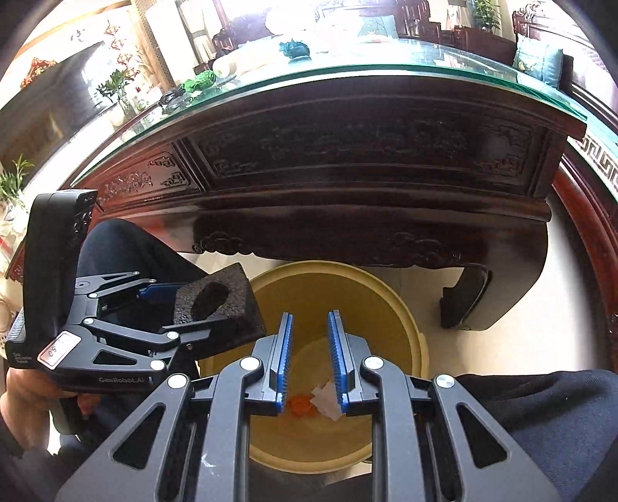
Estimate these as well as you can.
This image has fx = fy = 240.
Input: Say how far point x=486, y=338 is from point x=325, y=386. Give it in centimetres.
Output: ~37.7 centimetres.
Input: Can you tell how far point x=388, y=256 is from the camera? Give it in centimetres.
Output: ~30.3 centimetres.
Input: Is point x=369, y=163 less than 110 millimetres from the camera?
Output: No.
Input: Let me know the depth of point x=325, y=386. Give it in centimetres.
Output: ~44.4 centimetres.
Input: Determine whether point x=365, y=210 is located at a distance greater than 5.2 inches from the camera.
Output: Yes.
